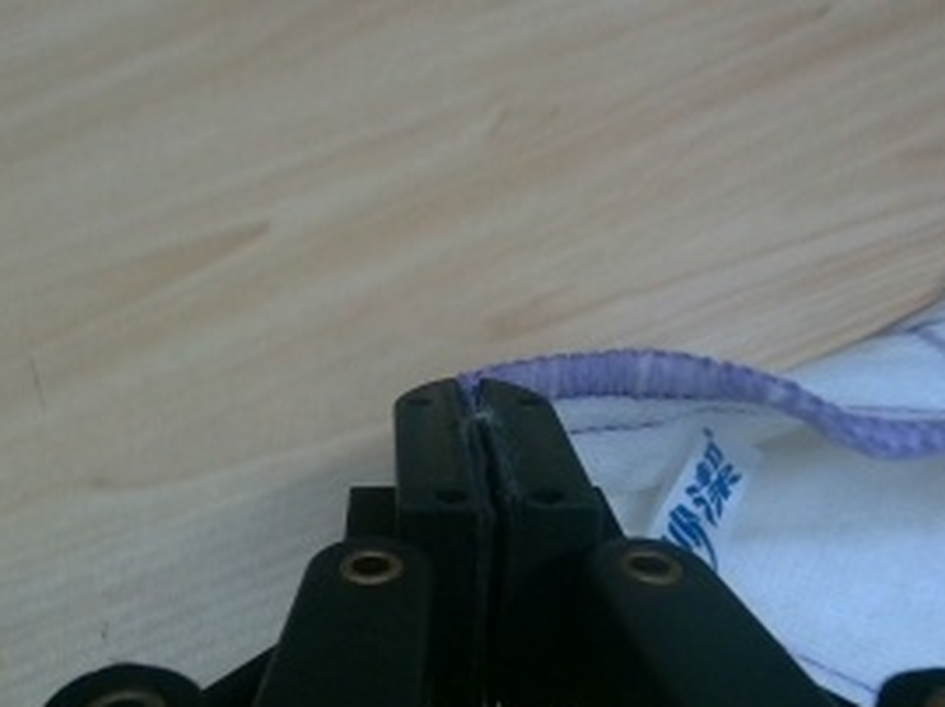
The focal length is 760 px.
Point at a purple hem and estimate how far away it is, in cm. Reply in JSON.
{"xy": [645, 376], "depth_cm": 15.7}
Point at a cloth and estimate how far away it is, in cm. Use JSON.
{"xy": [922, 547], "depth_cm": 14.0}
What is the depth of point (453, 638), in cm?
8.2
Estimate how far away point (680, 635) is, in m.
0.064
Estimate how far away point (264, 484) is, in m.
0.155
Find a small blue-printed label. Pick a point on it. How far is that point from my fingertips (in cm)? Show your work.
Where the fingertips would meet: at (460, 471), depth ≈ 11.4 cm
Small blue-printed label: at (698, 512), depth ≈ 13.7 cm
Forward = object depth − fingertip depth = 13.7 − 11.4 = 2.3 cm
Right of the fingertips ≈ 4.5 cm
Down from the fingertips ≈ 0.9 cm
Distance = √(forward² + right² + down²) = √(2.3² + 4.5² + 0.9²) = 5.1 cm
